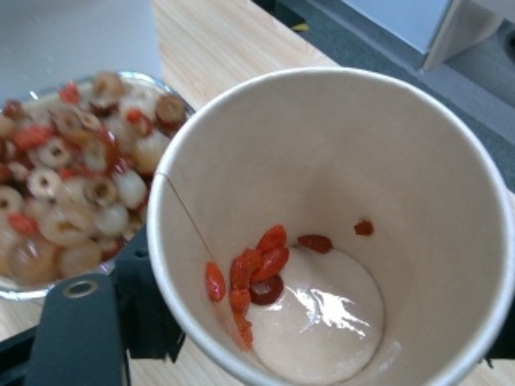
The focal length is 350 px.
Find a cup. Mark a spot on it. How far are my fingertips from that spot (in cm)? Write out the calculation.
Where the fingertips would meet: pixel (310, 213), depth: about 11.2 cm
Cup: pixel (337, 217), depth: about 15.1 cm
Forward = object depth - fingertip depth = 15.1 - 11.2 = 3.9 cm
Right of the fingertips: about 1.5 cm
Down from the fingertips: about 0.4 cm
Straight-line distance = sqrt(forward^2 + right^2 + down^2) = sqrt(3.9^2 + 1.5^2 + 0.4^2) = 4.2 cm
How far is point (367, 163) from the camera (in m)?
0.11
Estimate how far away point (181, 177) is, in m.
0.08
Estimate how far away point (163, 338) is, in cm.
7.6
